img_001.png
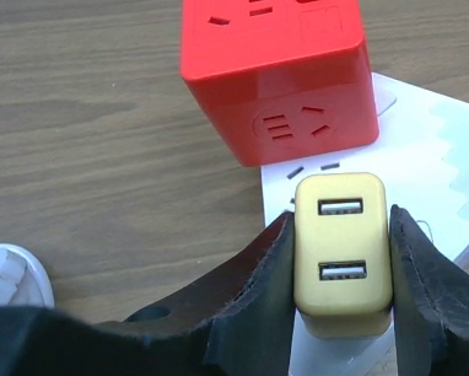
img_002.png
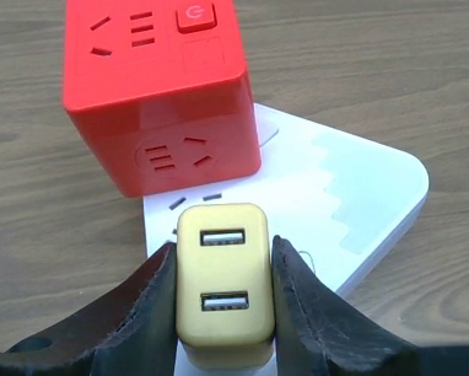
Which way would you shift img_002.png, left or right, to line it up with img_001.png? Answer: Right.
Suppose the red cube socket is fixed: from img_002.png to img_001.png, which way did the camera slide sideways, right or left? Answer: Left.
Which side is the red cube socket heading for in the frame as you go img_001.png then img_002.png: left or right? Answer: Left.
